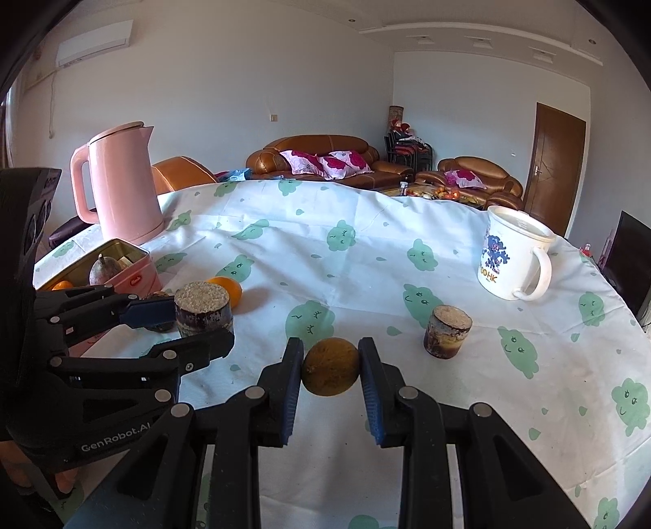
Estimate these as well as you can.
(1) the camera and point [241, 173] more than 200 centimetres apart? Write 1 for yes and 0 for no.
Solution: 0
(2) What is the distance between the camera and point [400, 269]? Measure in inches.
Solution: ~11.8 inches
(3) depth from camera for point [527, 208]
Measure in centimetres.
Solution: ~286.2 centimetres
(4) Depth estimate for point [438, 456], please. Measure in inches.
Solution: ~1.8 inches
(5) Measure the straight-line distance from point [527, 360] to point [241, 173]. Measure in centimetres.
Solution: ~155.4 centimetres
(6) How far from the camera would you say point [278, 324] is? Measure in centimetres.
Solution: ~21.4 centimetres
